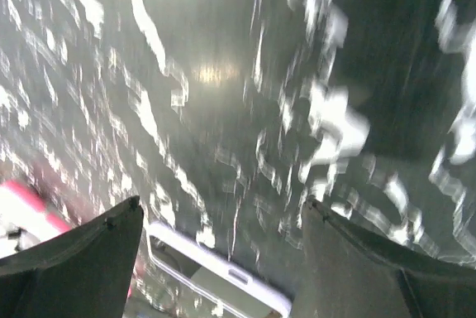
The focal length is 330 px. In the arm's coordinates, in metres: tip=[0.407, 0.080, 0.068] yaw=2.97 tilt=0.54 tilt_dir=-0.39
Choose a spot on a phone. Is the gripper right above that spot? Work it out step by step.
Phone: at (211, 277)
Where the gripper would land: (266, 143)
Gap right in the image ≈ -0.040 m
Gap up in the image ≈ -0.190 m
Image right, in the arm's axes = (cos(yaw), sin(yaw)) = (cos(2.97), sin(2.97)) = (-0.985, 0.171)
Image up, in the arm's axes = (-sin(yaw), cos(yaw)) = (-0.171, -0.985)
Move = gap right * image right + gap up * image up = -0.040 * (-0.985, 0.171) + (-0.190) * (-0.171, -0.985) = (0.072, 0.180) m
Goal = tip + move = (0.407, 0.080) + (0.072, 0.180) = (0.479, 0.260) m
Length of the move = sqrt(0.072^2 + 0.180^2) = 0.194 m
Lined up (within 0.02 m)? 0.194 >= 0.02, so no
